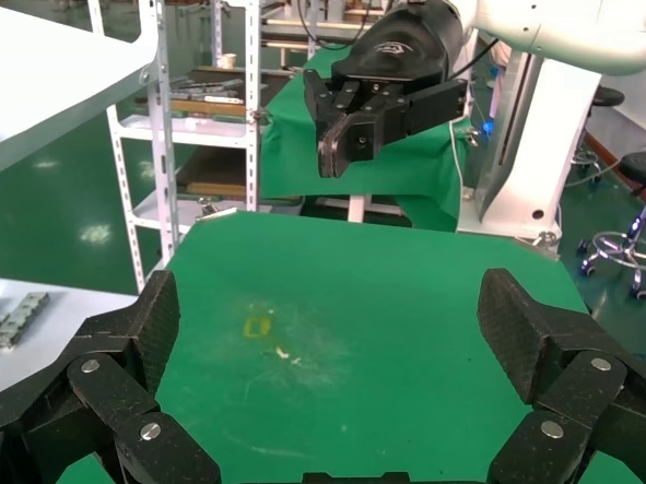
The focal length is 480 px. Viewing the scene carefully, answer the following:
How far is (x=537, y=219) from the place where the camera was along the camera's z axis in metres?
1.920

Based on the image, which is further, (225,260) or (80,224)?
(80,224)

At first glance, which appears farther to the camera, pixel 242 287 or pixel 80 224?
pixel 80 224

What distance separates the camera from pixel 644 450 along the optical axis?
10.2cm

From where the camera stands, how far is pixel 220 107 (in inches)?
56.88

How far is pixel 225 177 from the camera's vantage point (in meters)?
1.624

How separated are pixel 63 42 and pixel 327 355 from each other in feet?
1.596

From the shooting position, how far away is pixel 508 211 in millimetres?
1928

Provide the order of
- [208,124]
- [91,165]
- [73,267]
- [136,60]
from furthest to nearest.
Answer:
[91,165], [73,267], [208,124], [136,60]

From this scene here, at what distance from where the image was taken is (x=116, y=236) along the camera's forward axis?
2.114 m

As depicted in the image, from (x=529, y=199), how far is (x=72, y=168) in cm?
237.3

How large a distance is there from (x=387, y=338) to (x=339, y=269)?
14.8cm

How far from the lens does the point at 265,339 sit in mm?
550

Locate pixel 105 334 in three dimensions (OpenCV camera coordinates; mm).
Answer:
(-55, 23, 116)

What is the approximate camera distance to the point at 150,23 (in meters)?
0.557

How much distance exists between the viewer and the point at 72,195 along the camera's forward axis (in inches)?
94.15

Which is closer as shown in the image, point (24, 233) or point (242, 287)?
point (242, 287)

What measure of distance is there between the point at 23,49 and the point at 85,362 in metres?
0.601

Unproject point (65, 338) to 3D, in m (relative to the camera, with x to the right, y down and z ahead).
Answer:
(-0.369, 0.138, 0.653)

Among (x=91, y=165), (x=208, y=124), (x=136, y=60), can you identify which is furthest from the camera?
(x=91, y=165)

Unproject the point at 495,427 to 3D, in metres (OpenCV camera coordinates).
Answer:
(0.172, 0.186, 0.479)

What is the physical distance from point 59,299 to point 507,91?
1.599 m

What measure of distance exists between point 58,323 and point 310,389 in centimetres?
42.2
